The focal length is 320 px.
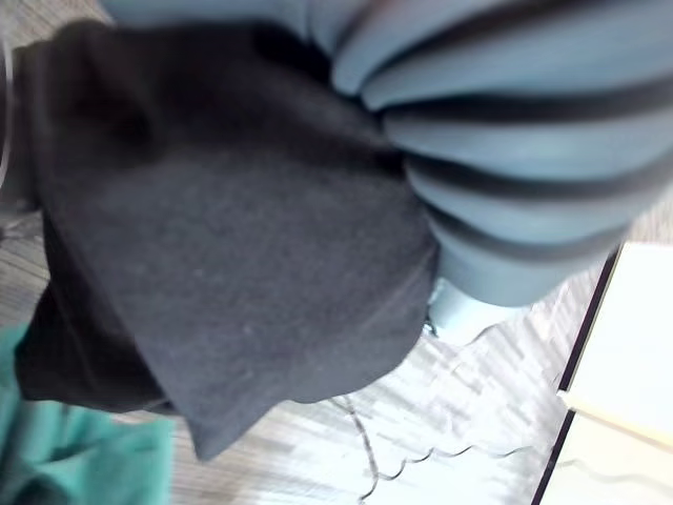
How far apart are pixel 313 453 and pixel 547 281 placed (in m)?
1.022

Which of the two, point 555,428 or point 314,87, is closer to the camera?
point 314,87

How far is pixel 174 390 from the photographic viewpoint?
8.2 centimetres

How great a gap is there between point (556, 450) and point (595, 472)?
0.226 meters

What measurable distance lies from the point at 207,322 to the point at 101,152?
4.2cm

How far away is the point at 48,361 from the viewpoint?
0.356 ft

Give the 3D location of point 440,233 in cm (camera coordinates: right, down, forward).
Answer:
(2.2, -0.7, 7.3)

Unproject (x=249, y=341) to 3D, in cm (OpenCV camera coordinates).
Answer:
(-2.4, 2.0, 8.0)

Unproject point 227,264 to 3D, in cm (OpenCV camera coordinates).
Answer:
(-2.6, 0.0, 7.1)

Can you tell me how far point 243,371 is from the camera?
0.274 feet

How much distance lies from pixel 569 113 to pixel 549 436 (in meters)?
2.724

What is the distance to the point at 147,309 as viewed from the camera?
0.240 feet

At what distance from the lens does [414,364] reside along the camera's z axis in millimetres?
1164

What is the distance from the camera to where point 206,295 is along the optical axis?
2.87 inches

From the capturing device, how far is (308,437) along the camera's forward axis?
89.6 cm

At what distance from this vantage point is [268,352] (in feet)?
0.271

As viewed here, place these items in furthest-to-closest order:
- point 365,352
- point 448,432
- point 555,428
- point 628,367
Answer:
1. point 555,428
2. point 628,367
3. point 448,432
4. point 365,352

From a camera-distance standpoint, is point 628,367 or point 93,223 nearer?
point 93,223

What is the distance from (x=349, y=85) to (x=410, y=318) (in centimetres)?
6.6

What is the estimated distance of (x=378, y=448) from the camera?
1.117 meters

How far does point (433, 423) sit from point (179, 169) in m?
1.500

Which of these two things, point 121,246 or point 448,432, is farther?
point 448,432

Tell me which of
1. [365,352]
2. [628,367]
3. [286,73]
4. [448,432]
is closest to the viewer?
[286,73]
